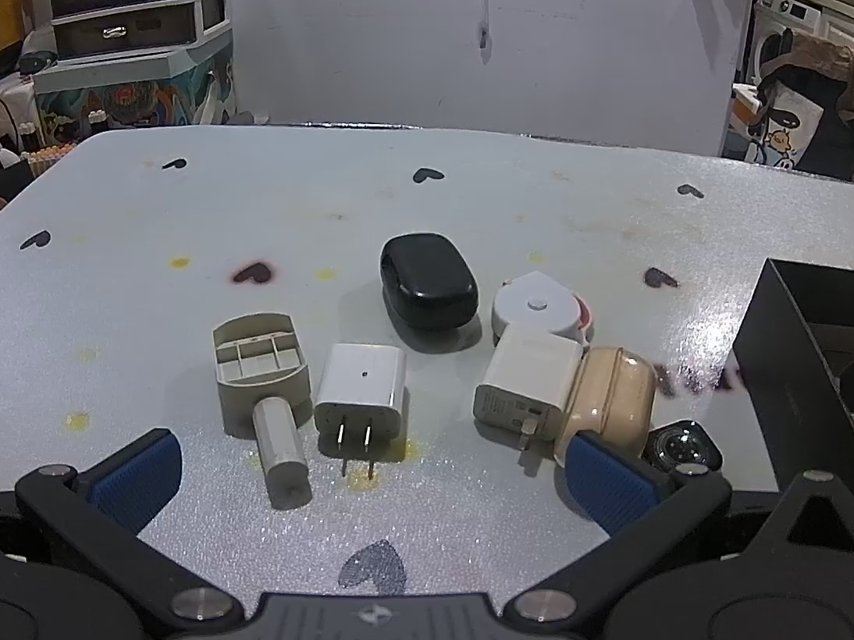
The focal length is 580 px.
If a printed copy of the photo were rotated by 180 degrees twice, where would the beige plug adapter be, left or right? left
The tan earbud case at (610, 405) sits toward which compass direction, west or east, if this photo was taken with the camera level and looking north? east
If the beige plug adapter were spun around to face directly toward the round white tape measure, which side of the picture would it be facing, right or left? right
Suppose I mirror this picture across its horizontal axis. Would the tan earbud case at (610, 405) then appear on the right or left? right
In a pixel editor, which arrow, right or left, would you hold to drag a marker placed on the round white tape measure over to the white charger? left
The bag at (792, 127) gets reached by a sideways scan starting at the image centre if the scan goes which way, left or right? right
